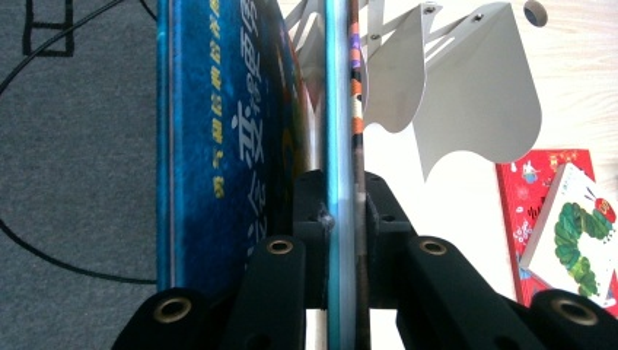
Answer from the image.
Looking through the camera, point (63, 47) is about 91 centimetres away.
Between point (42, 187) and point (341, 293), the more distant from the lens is point (42, 187).
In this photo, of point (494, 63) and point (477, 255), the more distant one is point (477, 255).
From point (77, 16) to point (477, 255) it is 119 centimetres.
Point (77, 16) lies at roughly 93 centimetres from the camera.
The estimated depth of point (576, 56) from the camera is 53 centimetres.
